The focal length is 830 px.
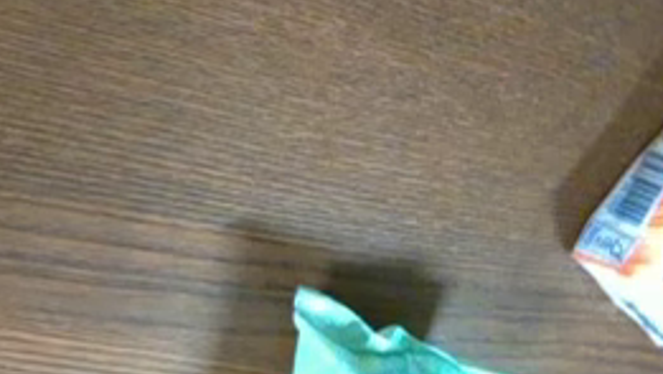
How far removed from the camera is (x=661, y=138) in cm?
28.4

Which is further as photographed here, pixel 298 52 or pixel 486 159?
pixel 486 159

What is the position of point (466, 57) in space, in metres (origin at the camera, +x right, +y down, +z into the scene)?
(0.041, -0.040, 0.258)

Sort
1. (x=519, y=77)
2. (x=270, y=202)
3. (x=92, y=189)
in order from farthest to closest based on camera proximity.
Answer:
(x=519, y=77)
(x=270, y=202)
(x=92, y=189)

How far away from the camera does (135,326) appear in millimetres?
233

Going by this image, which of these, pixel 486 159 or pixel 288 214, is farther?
pixel 486 159

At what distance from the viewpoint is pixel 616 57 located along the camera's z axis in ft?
0.915

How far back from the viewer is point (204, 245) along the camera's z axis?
23.6 cm

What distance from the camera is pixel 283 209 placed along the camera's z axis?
24.4 cm

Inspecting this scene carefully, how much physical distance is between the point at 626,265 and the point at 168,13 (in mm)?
161

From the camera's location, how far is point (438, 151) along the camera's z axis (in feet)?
0.852

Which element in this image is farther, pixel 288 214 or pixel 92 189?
pixel 288 214

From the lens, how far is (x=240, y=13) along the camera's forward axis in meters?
0.227

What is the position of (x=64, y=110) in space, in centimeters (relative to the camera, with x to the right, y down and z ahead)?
(-7.1, -2.0, 21.4)

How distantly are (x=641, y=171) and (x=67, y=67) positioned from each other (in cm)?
18.7

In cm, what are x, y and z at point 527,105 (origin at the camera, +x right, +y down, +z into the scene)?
(6.2, -2.6, 26.9)

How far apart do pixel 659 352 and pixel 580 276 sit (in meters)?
0.048

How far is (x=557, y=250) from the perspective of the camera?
11.21 inches

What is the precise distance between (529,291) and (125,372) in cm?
13.5

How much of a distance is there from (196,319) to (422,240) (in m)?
0.075

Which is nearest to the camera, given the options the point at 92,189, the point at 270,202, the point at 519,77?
the point at 92,189

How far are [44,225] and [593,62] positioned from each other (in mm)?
180

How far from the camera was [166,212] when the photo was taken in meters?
0.230
